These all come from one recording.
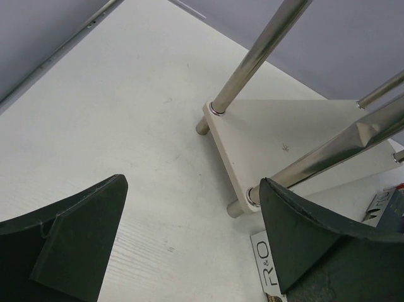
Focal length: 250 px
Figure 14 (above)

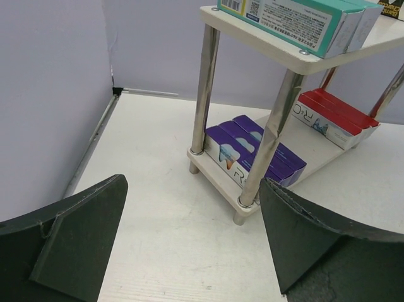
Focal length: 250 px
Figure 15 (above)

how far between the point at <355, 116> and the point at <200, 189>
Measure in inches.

17.4 inches

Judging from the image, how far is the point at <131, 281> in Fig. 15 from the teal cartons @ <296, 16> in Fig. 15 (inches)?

17.3 inches

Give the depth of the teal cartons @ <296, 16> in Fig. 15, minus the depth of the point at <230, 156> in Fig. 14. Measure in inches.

-4.3 inches

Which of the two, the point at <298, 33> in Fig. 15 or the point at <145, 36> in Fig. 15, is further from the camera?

the point at <145, 36> in Fig. 15

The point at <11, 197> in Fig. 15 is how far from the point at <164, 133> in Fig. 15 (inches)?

14.8 inches

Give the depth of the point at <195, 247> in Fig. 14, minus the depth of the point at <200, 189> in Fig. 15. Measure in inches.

-7.7 inches

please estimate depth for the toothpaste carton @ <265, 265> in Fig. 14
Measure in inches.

14.2 inches

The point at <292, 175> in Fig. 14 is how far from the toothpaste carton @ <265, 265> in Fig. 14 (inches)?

6.1 inches

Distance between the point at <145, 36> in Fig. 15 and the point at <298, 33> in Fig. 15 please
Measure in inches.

21.5 inches

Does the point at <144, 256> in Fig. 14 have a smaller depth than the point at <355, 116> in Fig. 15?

yes

